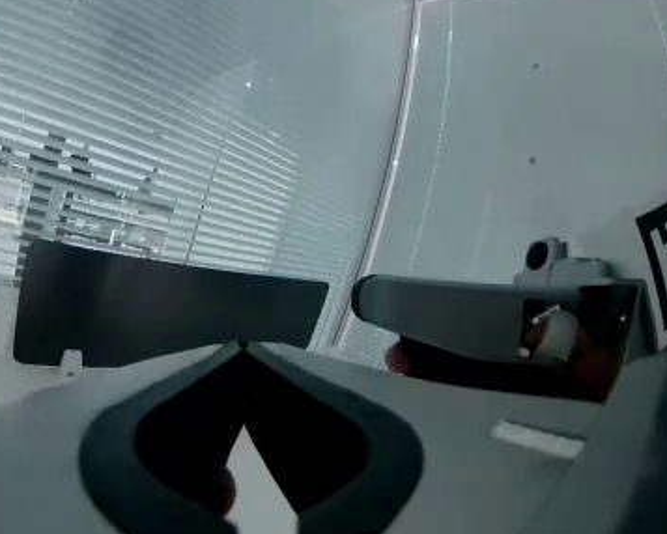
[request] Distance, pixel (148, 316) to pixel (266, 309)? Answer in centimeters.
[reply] 30.6 cm.
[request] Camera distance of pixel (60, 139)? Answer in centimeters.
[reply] 26.3 cm.
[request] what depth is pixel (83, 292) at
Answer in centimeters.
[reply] 34.7 cm.
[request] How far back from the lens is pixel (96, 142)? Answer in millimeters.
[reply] 310 mm.
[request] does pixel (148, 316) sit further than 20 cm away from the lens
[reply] Yes.
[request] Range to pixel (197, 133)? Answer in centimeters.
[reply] 44.6 cm.
